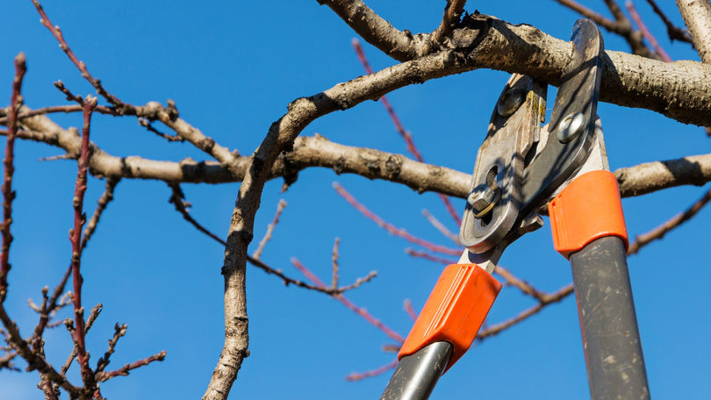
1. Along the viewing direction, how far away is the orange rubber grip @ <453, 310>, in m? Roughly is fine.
0.52 m
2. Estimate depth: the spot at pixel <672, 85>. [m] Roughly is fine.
0.60 m
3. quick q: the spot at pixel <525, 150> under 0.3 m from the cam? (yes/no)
no
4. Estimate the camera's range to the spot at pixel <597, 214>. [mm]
500 mm
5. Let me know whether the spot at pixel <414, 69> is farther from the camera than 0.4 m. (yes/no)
yes
